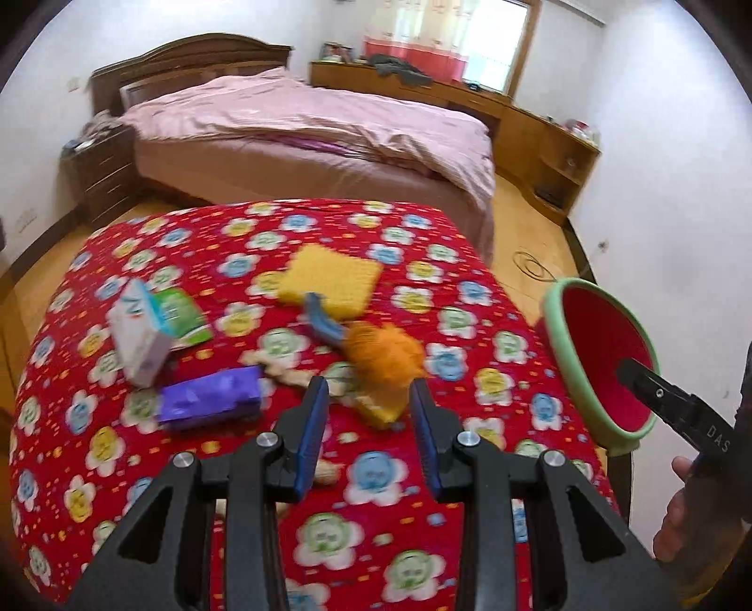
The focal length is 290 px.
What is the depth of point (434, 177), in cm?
80.0
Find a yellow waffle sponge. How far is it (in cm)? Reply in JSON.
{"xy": [343, 281], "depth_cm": 25.9}
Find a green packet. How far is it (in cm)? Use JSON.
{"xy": [189, 325], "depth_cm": 19.6}
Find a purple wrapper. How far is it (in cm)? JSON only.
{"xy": [223, 395], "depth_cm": 16.3}
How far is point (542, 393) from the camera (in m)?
0.23
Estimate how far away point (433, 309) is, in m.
0.28
